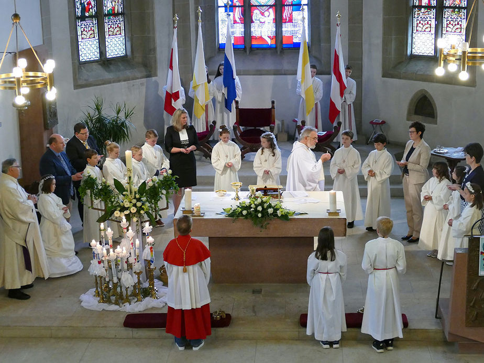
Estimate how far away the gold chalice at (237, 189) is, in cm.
843.8
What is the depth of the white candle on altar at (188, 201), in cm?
812.5
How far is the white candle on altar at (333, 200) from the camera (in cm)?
781.1
